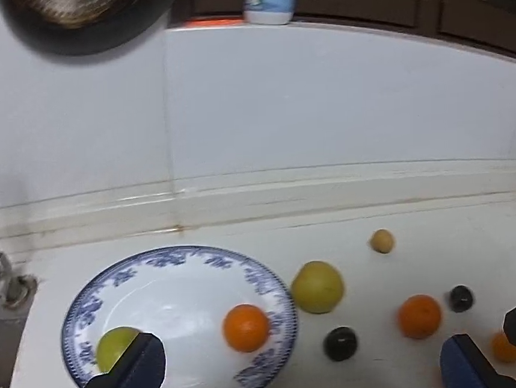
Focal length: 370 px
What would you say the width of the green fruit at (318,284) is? Roughly 1.8 inches.
